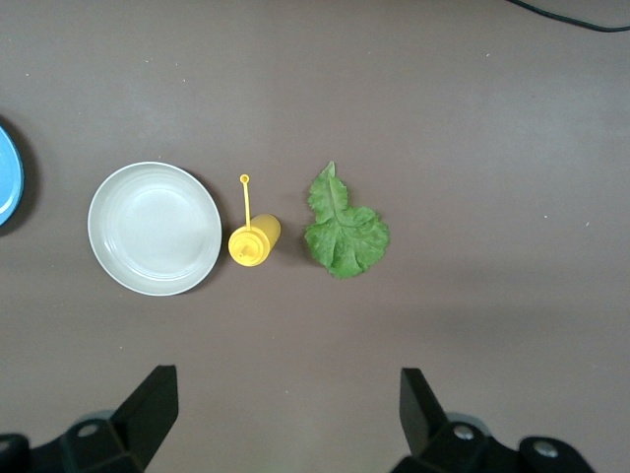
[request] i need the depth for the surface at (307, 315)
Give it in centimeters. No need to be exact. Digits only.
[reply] 60
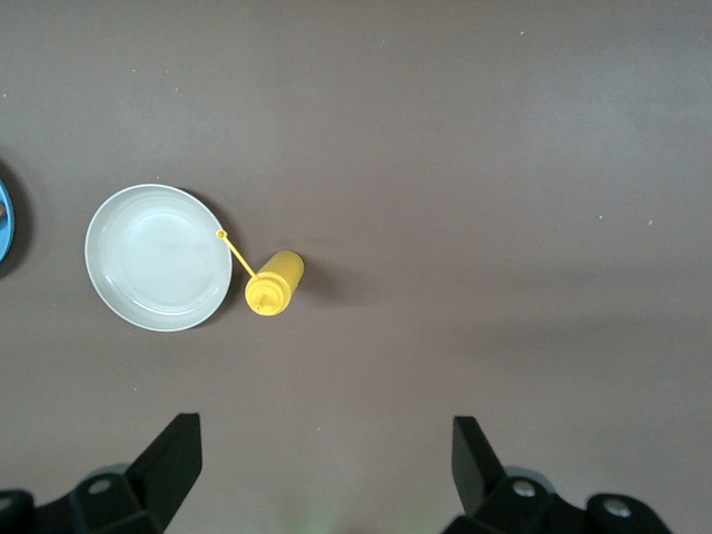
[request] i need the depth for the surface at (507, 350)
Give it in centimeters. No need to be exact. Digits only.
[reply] 60
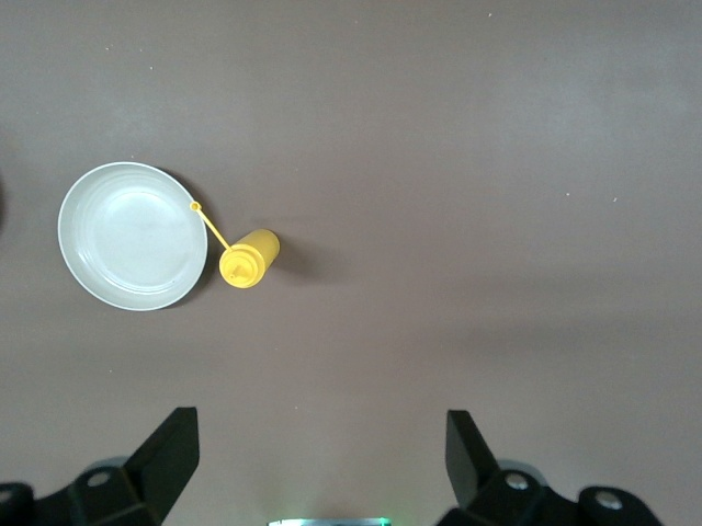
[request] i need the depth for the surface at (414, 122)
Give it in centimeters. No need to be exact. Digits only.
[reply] 55
